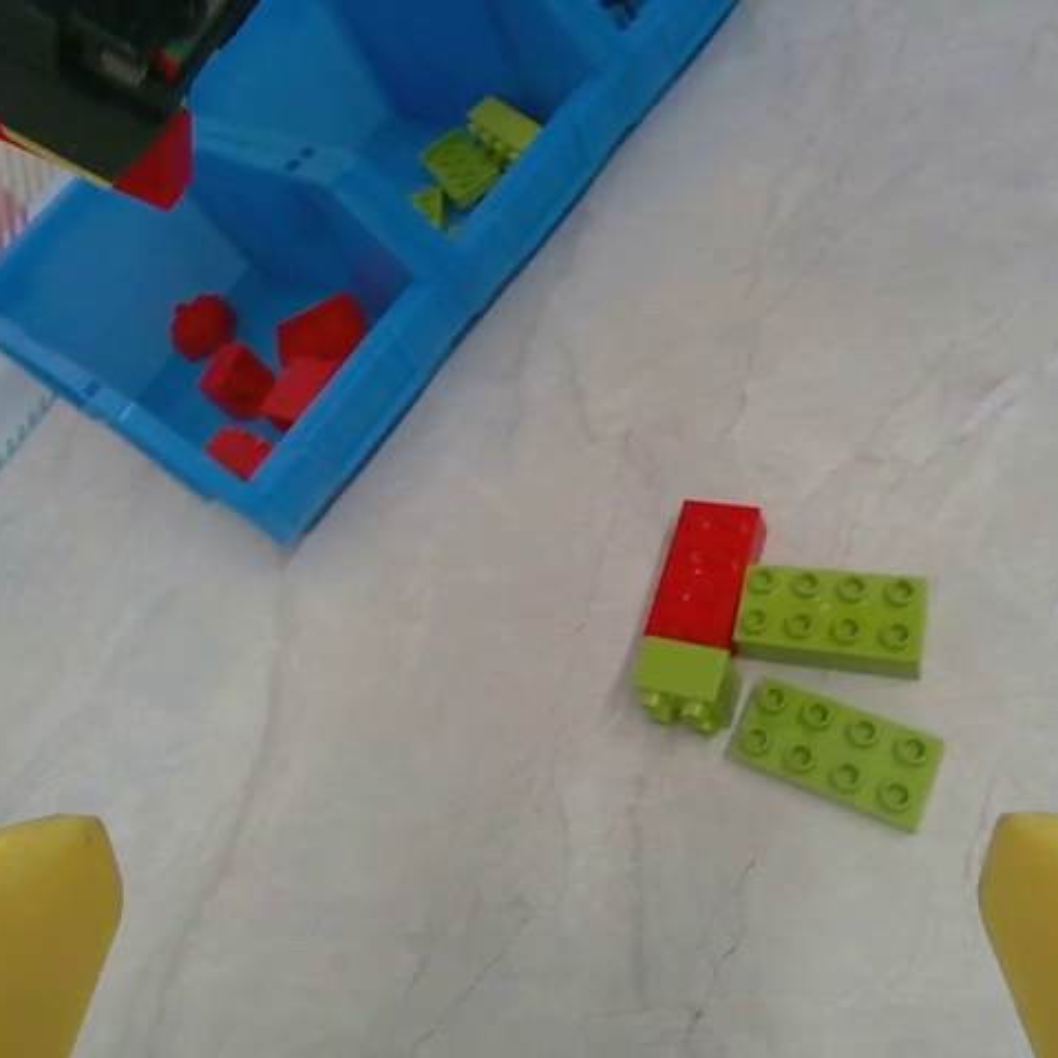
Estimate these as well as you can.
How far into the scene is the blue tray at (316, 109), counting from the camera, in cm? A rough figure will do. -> Roughly 57 cm.
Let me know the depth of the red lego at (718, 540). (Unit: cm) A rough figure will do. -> The depth is 34 cm.
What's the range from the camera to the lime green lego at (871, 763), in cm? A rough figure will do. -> Maybe 29 cm.
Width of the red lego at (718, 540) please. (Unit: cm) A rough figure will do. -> Probably around 3 cm.
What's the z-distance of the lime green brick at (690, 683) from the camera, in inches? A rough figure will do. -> The depth is 12 in.
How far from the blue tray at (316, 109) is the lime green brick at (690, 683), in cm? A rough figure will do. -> I get 48 cm.
